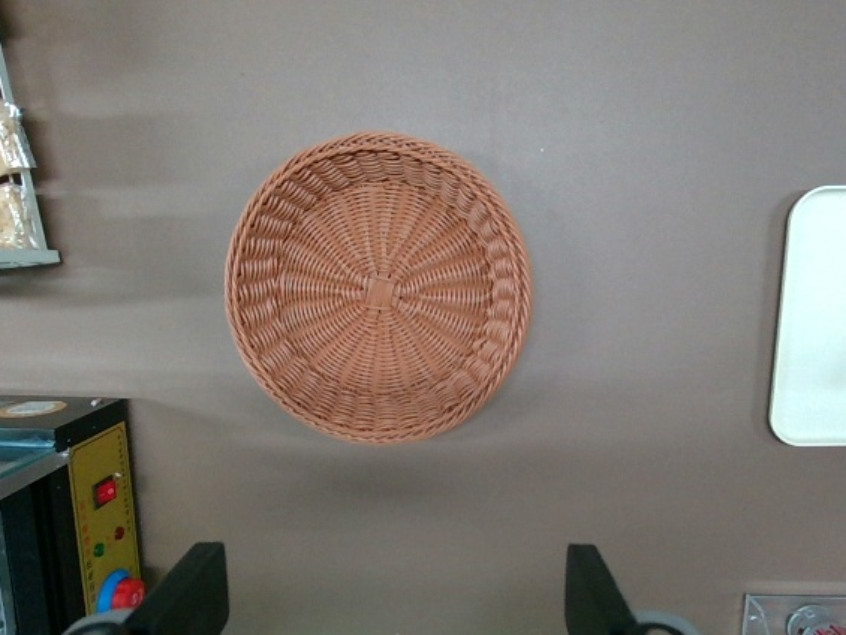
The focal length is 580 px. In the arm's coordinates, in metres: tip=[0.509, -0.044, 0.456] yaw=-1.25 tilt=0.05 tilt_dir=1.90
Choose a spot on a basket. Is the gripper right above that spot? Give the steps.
Basket: pixel (378, 288)
Spot straight below the gripper: (450, 346)
Error right in the picture: about -0.072 m
Error up in the picture: about 0.061 m
Picture right, in the arm's axes = (cos(yaw), sin(yaw)) = (cos(-1.25), sin(-1.25)) = (0.315, -0.949)
Picture up, in the arm's axes = (-sin(yaw), cos(yaw)) = (0.949, 0.315)
Move = error right * picture right + error up * picture up = -0.072 * (0.315, -0.949) + 0.061 * (0.949, 0.315) = (0.035, 0.088) m
Target = tip + move = (0.509, -0.044) + (0.035, 0.088) = (0.544, 0.044) m
Length of the move = sqrt(0.035^2 + 0.088^2) = 0.095 m
Lined up (within 0.02 m)? 0.095 >= 0.02, so no
